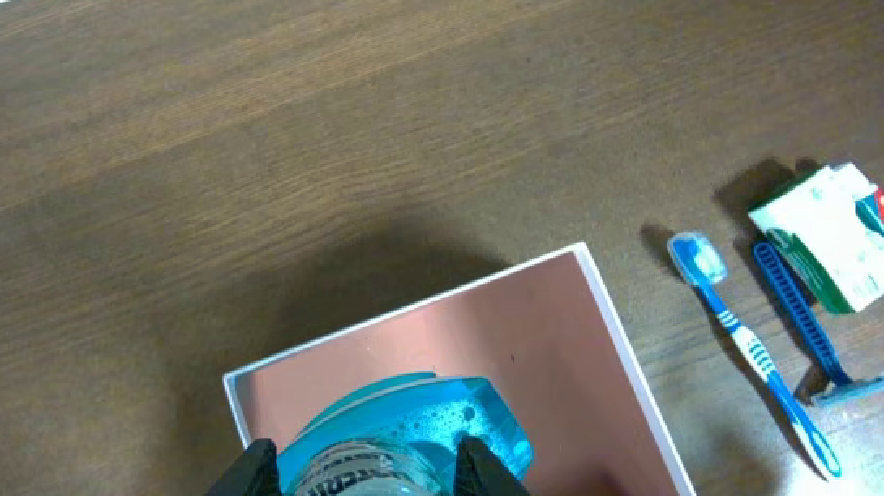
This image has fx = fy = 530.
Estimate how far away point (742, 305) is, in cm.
35.6
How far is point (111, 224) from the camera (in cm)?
35.1
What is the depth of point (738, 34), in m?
0.39
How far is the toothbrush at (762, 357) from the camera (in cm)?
34.0
